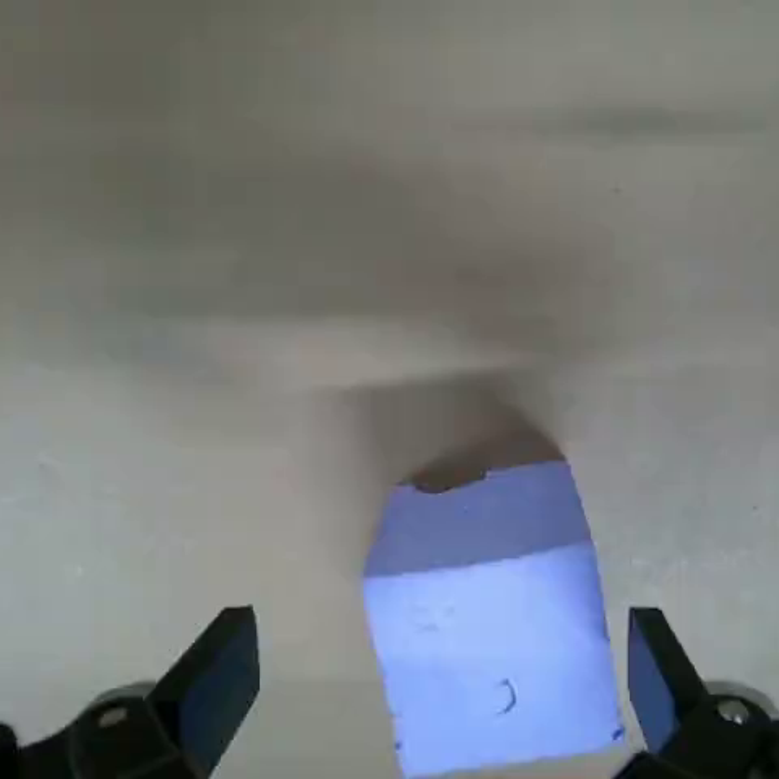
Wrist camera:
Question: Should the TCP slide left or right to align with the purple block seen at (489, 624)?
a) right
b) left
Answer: a) right

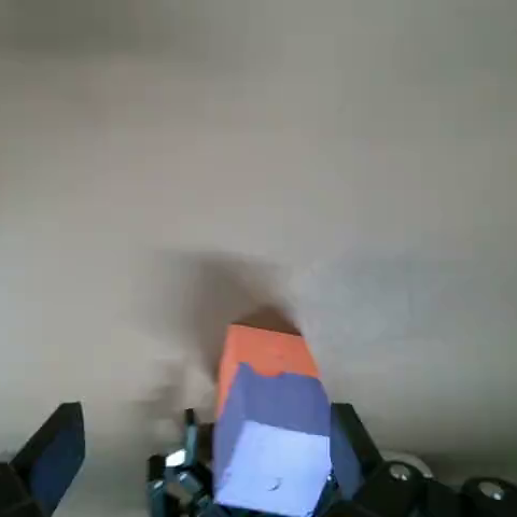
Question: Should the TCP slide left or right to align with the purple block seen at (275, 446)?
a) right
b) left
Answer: a) right

